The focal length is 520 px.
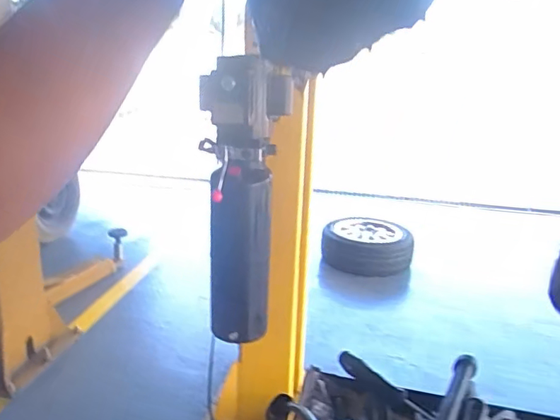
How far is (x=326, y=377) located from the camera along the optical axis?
2.705 feet

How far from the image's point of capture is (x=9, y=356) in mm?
2021

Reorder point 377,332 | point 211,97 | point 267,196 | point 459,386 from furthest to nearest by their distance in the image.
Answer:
point 377,332
point 267,196
point 211,97
point 459,386

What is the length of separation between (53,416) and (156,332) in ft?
2.042

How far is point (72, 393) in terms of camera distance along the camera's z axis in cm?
206.1

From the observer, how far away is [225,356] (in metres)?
2.229

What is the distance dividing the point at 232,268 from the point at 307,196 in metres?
0.498

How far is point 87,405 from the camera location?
200.2cm

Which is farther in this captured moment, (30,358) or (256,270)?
(30,358)

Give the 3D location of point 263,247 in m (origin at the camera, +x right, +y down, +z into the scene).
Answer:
(-0.049, 0.108, 1.502)

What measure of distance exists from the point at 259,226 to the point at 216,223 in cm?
12.3

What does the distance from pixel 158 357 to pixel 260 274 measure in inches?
40.52

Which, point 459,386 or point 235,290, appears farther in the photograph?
point 235,290

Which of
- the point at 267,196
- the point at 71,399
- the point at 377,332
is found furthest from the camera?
the point at 377,332

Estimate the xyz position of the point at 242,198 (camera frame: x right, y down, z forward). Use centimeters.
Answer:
(-10.8, -3.3, 146.2)

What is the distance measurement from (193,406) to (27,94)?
1823 mm

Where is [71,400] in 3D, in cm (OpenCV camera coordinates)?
(-83.8, 76.5, 202.0)

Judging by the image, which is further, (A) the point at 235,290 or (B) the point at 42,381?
(B) the point at 42,381

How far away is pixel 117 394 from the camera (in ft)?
6.738

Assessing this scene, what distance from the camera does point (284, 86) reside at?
1.346m

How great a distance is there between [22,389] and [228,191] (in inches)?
51.76

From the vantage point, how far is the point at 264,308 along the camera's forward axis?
4.890 feet

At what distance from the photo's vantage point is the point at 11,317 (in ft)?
6.887
